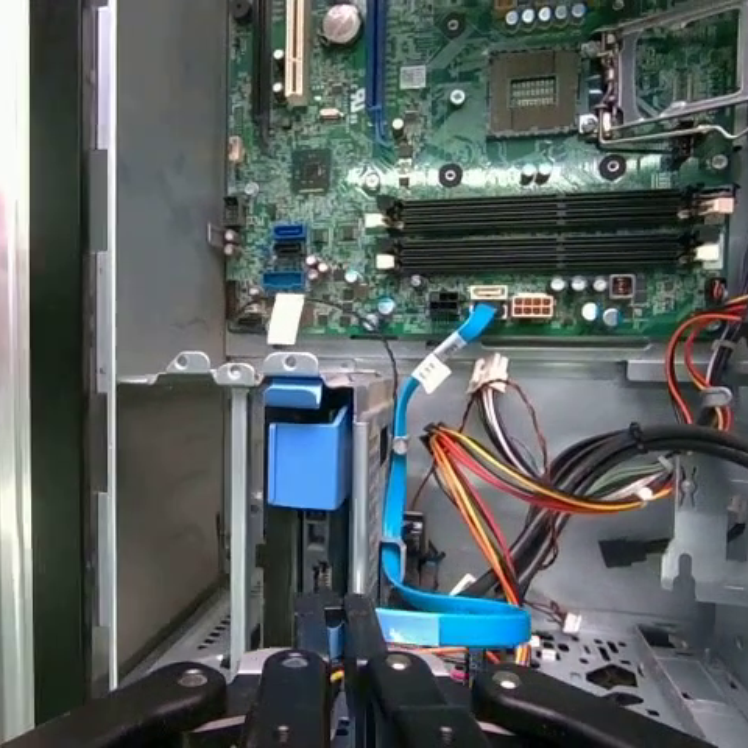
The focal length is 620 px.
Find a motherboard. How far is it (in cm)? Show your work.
Position in the image: (438, 156)
Endpoints: (229, 172), (734, 172)
Size in pixels = 734 - 229 = 505 px
True size ≈ 24.4 cm
Depth = focal length * true size / size in pixels = 620 * 24.4 / 505 = 30.0 cm
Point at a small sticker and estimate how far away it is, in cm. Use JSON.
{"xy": [430, 373], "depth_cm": 26.9}
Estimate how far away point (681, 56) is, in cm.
28.1
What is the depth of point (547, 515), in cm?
26.3
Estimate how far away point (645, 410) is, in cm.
30.0
